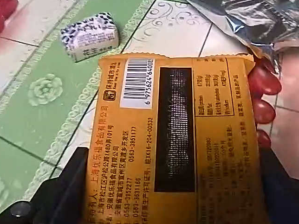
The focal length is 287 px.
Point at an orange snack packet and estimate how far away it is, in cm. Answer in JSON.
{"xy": [179, 143], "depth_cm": 11.0}
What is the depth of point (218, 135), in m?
0.112
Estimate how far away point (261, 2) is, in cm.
16.3
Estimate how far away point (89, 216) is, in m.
0.092
